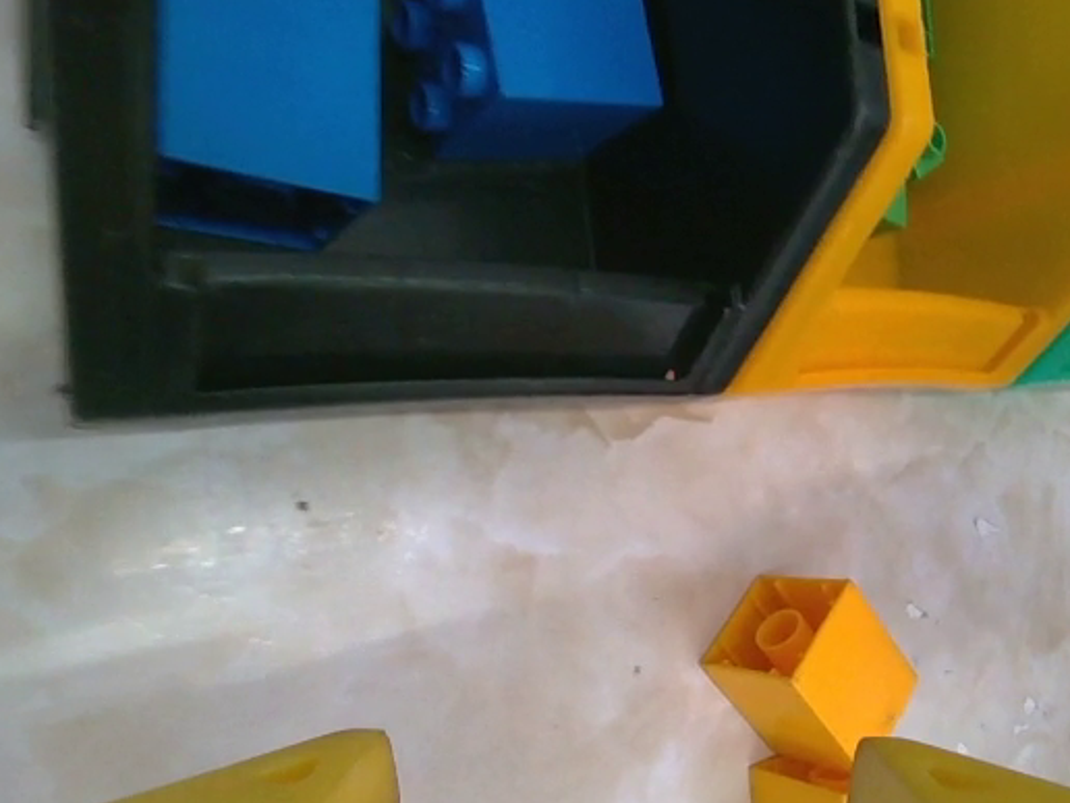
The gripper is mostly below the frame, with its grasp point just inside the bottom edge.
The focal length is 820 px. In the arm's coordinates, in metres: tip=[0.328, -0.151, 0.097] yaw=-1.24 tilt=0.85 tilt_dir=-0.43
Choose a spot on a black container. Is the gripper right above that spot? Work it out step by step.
Black container: at (747, 150)
Spot straight below the gripper: (361, 693)
Gap right in the picture ≈ 0.048 m
Gap up in the picture ≈ 0.103 m
Picture right, in the arm's axes = (cos(yaw), sin(yaw)) = (cos(-1.24), sin(-1.24)) = (0.325, -0.946)
Picture up, in the arm's axes = (-sin(yaw), cos(yaw)) = (0.946, 0.325)
Move = gap right · picture right + gap up · picture up = 0.048 · (0.325, -0.946) + 0.103 · (0.946, 0.325) = (0.113, -0.012) m
New position = tip + move = (0.328, -0.151) + (0.113, -0.012) = (0.441, -0.163) m
Length of the move = √(0.113² + (-0.012)²) = 0.114 m
Lined up (within 0.02 m)? 0.114 ≥ 0.02, so no
